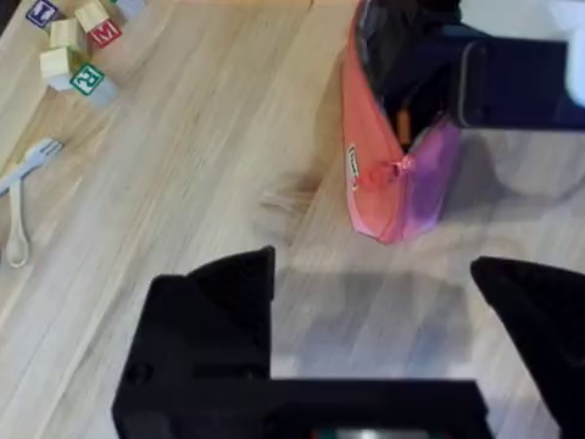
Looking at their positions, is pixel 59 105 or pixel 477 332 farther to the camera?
pixel 59 105

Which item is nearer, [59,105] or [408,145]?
[408,145]

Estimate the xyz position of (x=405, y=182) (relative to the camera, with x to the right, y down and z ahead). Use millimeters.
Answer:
(84, -28, 334)

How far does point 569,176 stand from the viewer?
1.351 ft

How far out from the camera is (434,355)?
1.303 feet

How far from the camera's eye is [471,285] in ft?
1.327

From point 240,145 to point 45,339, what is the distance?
276 mm

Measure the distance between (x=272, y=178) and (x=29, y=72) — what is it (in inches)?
11.94

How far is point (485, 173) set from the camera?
1.376 ft

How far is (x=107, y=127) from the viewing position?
466 mm

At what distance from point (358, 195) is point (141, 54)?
11.22 inches

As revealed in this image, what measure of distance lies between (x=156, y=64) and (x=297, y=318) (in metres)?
0.305

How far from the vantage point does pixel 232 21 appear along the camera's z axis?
0.470 meters

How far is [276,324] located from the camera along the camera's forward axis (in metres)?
0.414

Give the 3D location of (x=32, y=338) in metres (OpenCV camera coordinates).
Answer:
(-0.262, 0.120, 0.436)

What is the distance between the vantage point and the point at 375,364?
15.76 inches

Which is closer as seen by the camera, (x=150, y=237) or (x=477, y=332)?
(x=477, y=332)
